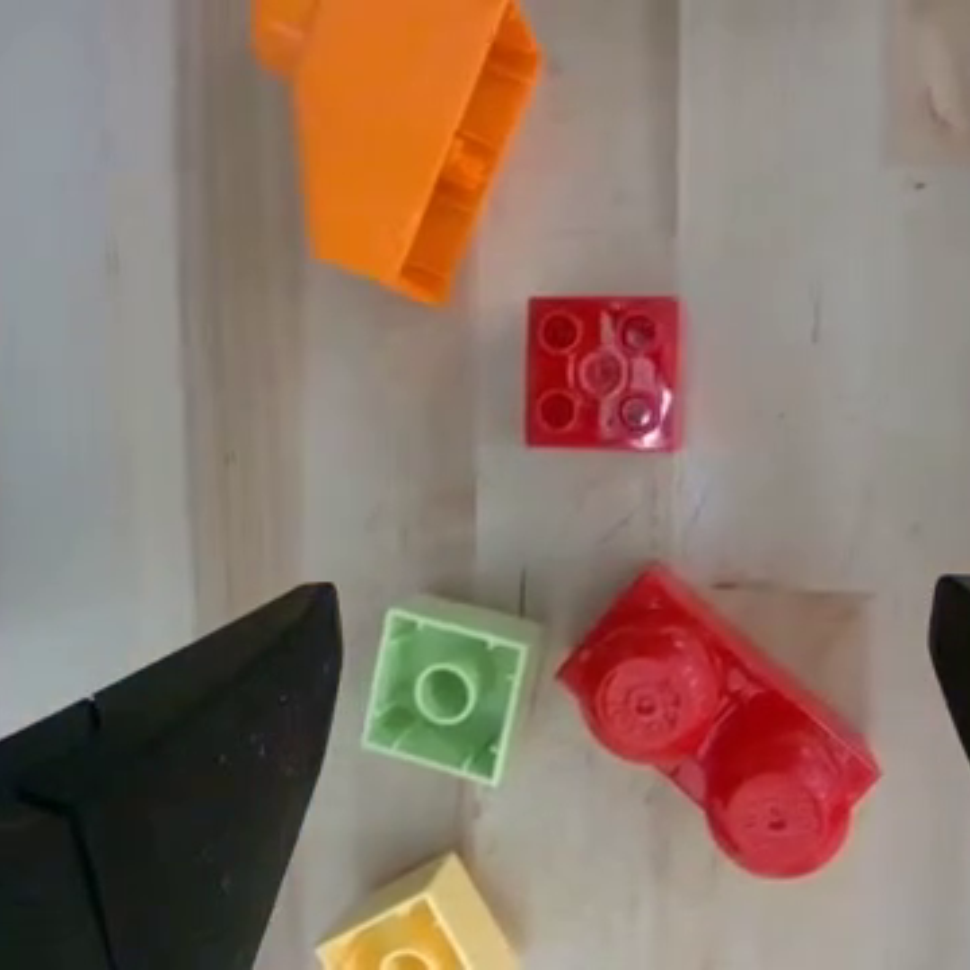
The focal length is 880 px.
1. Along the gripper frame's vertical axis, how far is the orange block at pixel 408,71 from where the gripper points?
7.0 cm up
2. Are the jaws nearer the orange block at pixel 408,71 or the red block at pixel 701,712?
the red block
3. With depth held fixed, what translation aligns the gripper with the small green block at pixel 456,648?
3.6 cm left and 4.4 cm down
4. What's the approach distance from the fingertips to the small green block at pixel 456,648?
around 6.8 cm
